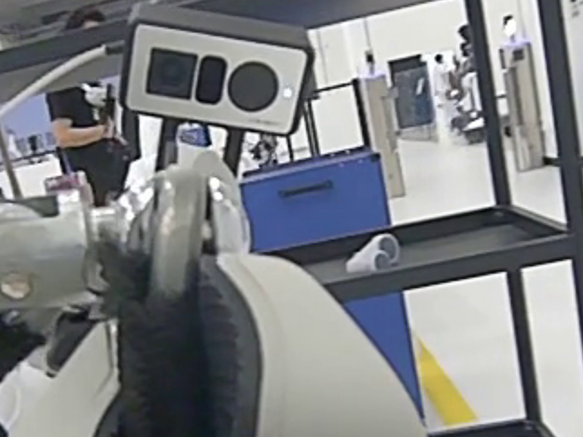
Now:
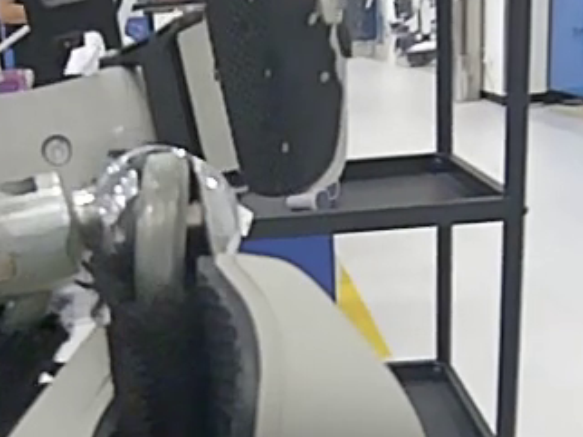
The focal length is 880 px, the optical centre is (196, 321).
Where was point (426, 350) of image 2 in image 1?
[514, 411]
